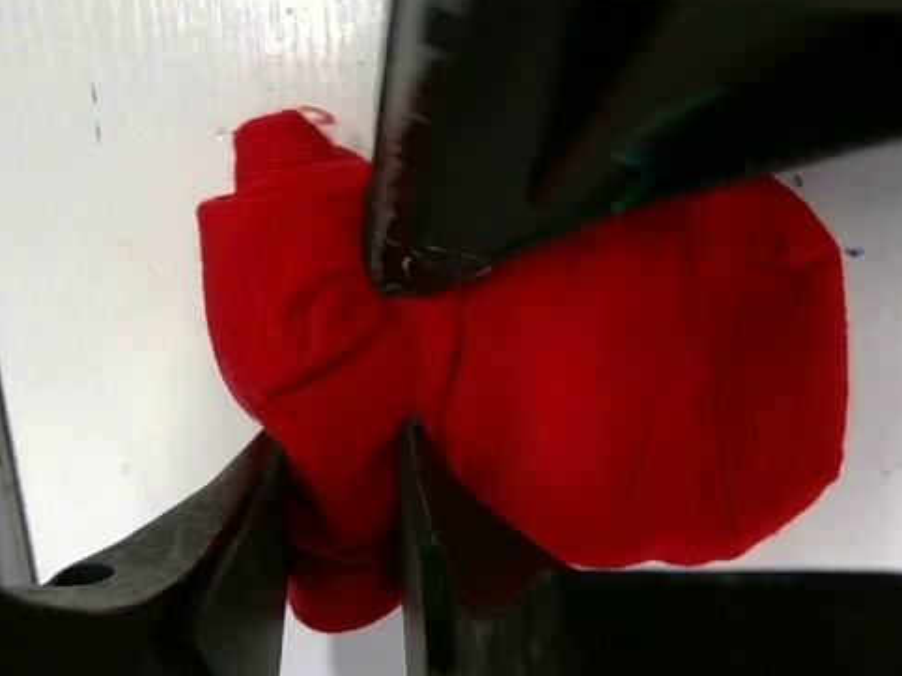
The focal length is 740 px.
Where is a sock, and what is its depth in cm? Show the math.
Position in the image: (637, 389)
Edge pixels: (228, 387), (843, 272)
Size in the image = √((843 − 228)² + (387 − 272)²) = 626 px
Physical size ≈ 10.9 cm
Distance = focal length × physical size / size in the image = 740 × 10.9 / 626 = 12.9 cm
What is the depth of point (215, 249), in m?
0.130
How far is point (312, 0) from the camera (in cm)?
14.0
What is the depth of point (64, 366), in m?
0.169
